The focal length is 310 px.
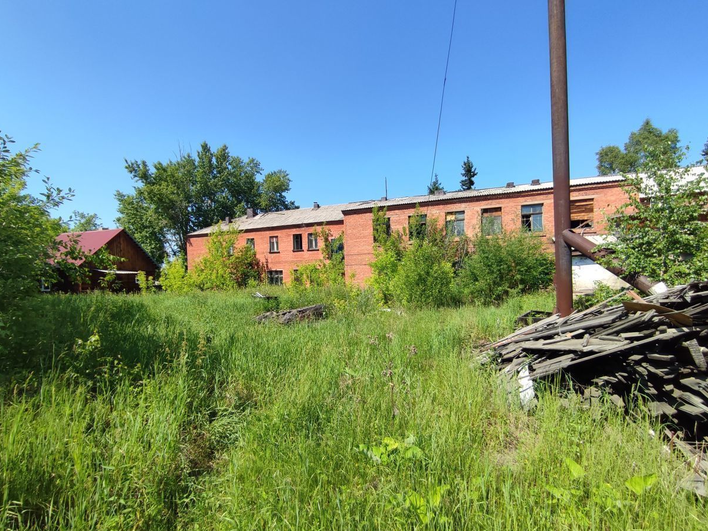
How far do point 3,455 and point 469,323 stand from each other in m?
7.20

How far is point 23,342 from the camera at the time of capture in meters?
3.40

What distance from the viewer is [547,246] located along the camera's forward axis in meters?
20.5

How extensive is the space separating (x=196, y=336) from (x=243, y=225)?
32.6 meters

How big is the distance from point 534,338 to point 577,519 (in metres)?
3.27

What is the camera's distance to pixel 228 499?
88.1 inches

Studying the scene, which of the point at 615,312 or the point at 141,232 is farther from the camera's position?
the point at 141,232

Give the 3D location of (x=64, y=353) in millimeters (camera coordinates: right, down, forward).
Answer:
(-3286, 996, 3595)

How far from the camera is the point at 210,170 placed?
1915 inches

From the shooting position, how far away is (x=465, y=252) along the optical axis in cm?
2168

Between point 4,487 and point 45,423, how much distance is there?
27.7 inches

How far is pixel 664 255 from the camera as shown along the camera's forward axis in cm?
577

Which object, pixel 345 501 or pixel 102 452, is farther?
pixel 102 452

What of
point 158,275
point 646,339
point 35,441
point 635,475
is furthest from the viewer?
point 158,275

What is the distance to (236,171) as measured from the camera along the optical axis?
166 feet

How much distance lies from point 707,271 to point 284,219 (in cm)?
3213

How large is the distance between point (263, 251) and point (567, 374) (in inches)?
1268

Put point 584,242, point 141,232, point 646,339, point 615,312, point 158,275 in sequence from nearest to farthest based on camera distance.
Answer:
point 646,339, point 615,312, point 584,242, point 158,275, point 141,232

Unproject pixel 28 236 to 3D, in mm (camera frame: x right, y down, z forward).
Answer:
(-3946, -347, 3843)

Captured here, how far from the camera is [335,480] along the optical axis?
238 centimetres

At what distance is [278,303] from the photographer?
46.9 feet

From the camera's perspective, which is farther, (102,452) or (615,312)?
(615,312)

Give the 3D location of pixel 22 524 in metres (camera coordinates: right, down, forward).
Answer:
(-2.01, 1.58, 1.93)
